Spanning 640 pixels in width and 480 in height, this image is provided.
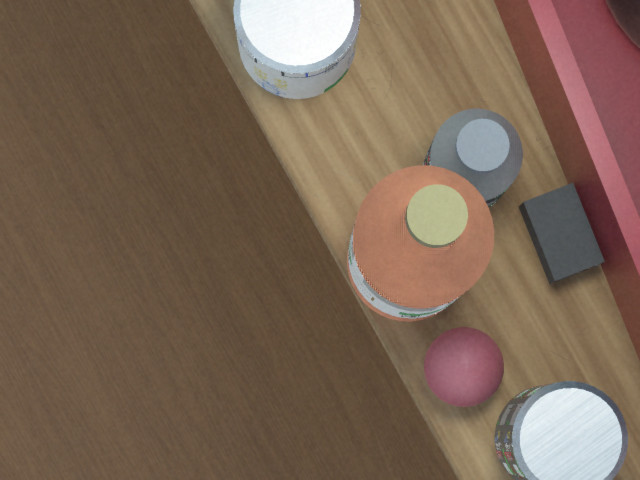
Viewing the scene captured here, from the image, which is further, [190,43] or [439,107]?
[190,43]

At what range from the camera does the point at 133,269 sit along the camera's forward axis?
2.142m

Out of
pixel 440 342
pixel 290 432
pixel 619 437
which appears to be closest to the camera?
pixel 619 437

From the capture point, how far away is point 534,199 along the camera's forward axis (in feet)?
4.471

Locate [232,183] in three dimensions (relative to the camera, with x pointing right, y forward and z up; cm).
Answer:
(-8.5, 215.0, 5.5)

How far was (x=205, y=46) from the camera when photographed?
2.161 metres

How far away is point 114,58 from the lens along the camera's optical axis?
215.9 cm

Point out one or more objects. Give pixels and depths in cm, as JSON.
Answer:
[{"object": "ball", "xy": [464, 366], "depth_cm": 133.5}, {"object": "can", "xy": [561, 434], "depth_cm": 126.0}]

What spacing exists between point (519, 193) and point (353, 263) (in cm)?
16.5

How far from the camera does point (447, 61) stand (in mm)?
1400

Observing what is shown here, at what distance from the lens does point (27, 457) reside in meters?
2.126

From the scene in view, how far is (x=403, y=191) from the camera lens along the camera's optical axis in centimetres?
117.3

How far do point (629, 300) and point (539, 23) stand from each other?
0.180 meters

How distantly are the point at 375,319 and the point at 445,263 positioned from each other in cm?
22.9

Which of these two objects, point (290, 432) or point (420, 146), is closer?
point (420, 146)

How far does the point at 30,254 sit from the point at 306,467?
335 millimetres

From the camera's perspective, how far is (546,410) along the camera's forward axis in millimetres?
1261

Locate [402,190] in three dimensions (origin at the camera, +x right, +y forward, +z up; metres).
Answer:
(0.044, 1.175, 0.026)
